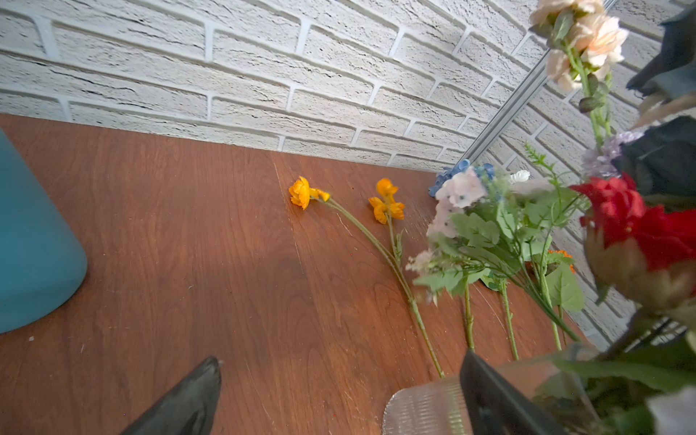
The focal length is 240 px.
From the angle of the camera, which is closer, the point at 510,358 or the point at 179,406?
the point at 179,406

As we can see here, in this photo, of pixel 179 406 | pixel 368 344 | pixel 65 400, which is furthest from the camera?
pixel 368 344

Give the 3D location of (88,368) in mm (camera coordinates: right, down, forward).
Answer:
(-216, 115, 207)

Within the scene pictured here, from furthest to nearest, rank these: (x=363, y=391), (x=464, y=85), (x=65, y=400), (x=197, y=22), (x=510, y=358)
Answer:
(x=464, y=85) > (x=510, y=358) > (x=197, y=22) > (x=363, y=391) > (x=65, y=400)

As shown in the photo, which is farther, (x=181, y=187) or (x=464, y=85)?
(x=464, y=85)

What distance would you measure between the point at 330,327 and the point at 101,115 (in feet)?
1.500

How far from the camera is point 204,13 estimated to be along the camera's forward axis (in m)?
0.336

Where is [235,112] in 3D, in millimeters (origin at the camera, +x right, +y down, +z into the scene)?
(-196, -191, 444)

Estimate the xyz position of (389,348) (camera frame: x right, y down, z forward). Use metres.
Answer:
(0.063, 0.155, 0.327)

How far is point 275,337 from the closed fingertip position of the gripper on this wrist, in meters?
0.212

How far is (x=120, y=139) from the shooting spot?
1.206ft

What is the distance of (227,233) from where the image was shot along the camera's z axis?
1.113 feet

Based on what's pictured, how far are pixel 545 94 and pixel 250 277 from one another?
782mm

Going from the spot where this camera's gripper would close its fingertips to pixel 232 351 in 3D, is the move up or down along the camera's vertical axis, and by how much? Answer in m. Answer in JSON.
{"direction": "down", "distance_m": 0.074}

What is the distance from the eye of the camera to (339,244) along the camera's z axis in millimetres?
406

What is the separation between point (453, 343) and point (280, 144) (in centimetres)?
46.9

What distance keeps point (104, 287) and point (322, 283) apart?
23.6 centimetres

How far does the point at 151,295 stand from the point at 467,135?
0.779 meters

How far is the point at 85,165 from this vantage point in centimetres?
32.1

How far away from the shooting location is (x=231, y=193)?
0.387 m

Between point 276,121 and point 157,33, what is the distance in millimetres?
200

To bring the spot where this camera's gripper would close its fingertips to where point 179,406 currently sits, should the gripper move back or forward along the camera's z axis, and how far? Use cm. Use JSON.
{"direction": "back", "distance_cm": 2.6}

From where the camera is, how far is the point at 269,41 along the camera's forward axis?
384mm

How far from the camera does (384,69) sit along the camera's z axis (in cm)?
47.8

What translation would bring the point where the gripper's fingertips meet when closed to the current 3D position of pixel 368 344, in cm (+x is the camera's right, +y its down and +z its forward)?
(3.4, 9.6, 22.3)

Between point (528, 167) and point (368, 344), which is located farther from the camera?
point (528, 167)

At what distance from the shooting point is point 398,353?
0.327 m
